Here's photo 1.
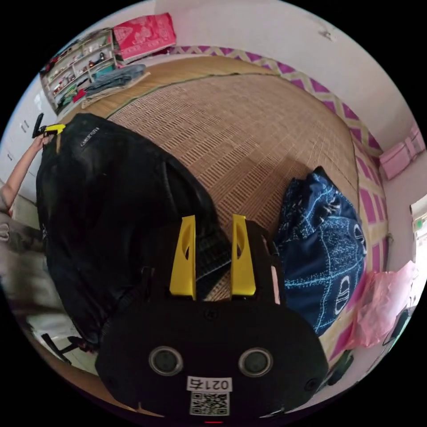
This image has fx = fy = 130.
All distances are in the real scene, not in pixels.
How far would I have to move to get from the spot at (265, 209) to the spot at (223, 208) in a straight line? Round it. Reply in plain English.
They're about 4 inches apart.
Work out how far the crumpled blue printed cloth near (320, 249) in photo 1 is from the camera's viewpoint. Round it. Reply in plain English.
The depth is 7 inches.
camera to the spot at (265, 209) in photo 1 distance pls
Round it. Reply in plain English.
About 10 inches from the camera.
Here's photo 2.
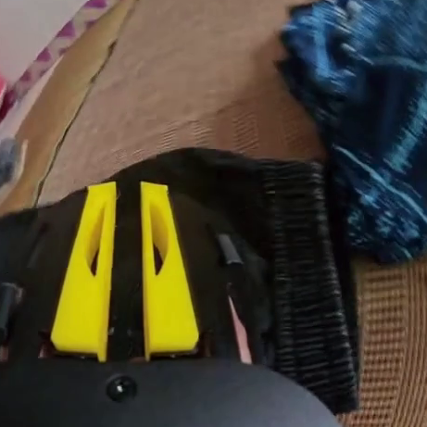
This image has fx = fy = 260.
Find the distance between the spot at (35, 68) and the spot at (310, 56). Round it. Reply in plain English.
Around 111 inches, point to point.
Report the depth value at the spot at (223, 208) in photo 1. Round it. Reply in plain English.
Somewhere near 10 inches.
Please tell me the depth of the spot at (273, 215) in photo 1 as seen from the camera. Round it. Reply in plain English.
10 inches.
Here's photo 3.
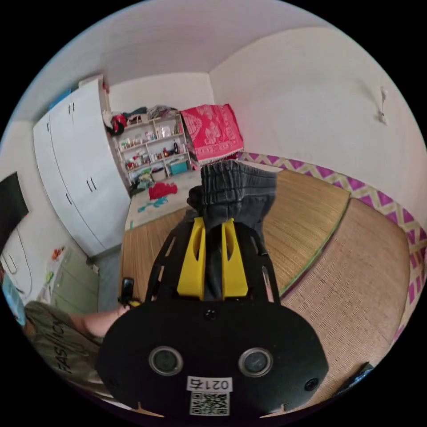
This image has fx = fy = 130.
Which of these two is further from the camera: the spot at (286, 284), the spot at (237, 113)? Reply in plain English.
Probably the spot at (237, 113).
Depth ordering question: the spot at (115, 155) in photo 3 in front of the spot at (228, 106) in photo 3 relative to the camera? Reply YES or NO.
YES.
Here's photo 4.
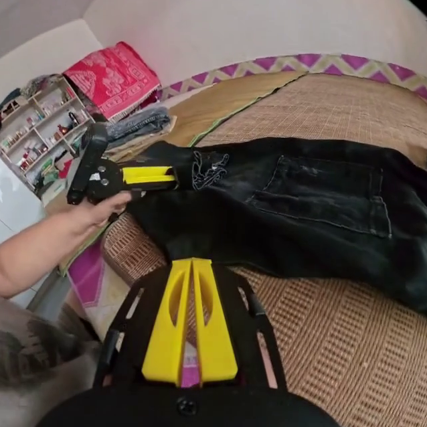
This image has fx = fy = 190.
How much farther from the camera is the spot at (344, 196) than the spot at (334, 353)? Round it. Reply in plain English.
5 inches farther.
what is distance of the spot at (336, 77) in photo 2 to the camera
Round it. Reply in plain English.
Depth: 10 inches.
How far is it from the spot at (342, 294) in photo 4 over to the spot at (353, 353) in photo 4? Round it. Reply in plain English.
The distance is about 3 inches.
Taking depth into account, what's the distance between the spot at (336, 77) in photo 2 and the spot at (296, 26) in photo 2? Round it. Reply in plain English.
About 5 inches apart.
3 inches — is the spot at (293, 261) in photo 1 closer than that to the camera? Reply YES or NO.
NO.
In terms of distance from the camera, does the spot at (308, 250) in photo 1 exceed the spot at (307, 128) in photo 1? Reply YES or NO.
NO.
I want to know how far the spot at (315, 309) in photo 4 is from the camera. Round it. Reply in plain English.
8 inches or so.
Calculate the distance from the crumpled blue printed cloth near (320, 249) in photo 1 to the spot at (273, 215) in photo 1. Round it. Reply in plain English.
Roughly 5 inches.
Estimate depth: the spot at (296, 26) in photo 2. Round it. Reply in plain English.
It's about 12 inches away.
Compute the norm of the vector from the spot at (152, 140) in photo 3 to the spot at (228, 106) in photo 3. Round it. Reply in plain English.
Approximately 65 inches.
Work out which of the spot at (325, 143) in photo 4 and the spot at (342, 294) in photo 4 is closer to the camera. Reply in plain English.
The spot at (342, 294) in photo 4 is closer.
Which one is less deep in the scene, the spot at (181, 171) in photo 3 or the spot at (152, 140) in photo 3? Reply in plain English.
The nearer one is the spot at (152, 140) in photo 3.
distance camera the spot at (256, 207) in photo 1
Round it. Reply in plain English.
The camera is 10 inches from the spot at (256, 207) in photo 1.
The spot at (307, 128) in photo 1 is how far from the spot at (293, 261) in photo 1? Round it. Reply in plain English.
roughly 26 inches
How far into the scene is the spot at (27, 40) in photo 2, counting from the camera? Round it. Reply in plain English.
Depth: 67 inches.
